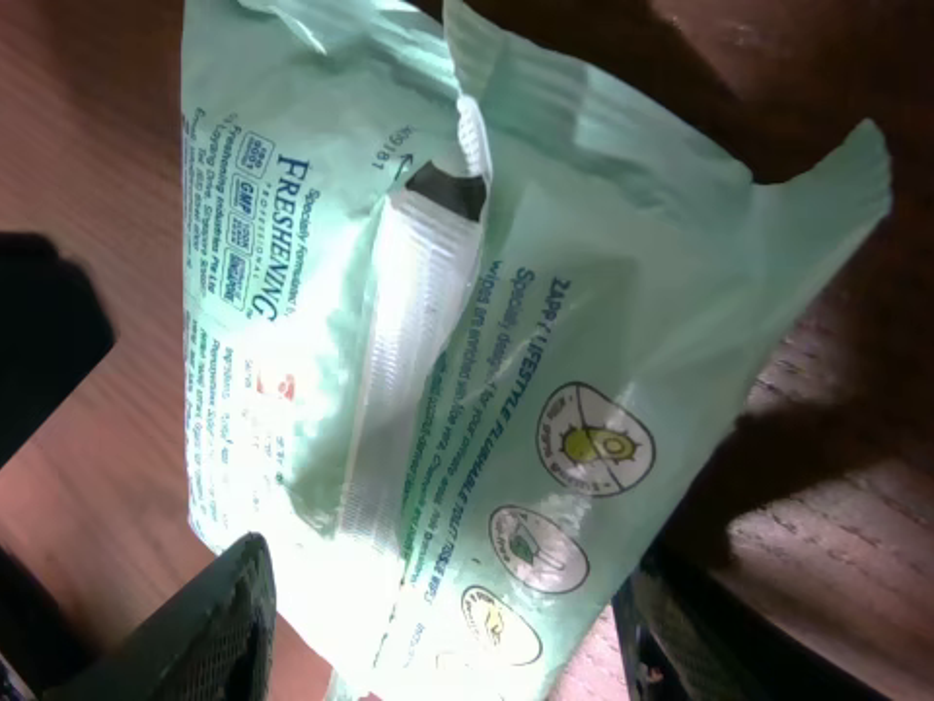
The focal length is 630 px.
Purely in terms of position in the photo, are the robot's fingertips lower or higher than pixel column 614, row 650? Higher
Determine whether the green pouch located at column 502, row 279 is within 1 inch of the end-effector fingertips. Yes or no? No
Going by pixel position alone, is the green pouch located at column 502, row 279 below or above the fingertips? Above
